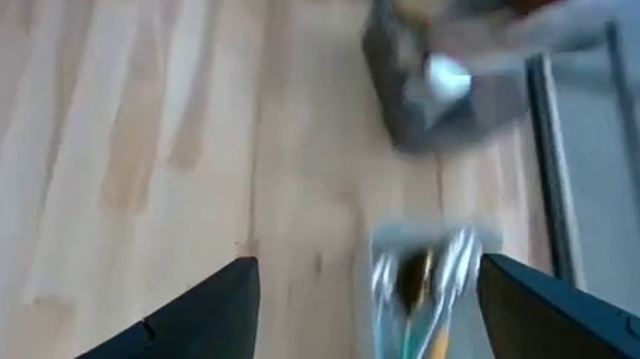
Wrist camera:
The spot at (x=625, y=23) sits 83 inches from the camera.
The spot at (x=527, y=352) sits 3 inches from the camera.
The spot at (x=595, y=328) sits 3 inches from the camera.
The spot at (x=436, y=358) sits 18 inches from the camera.
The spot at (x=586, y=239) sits 64 inches from the camera.
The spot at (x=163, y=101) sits 21 inches from the camera.
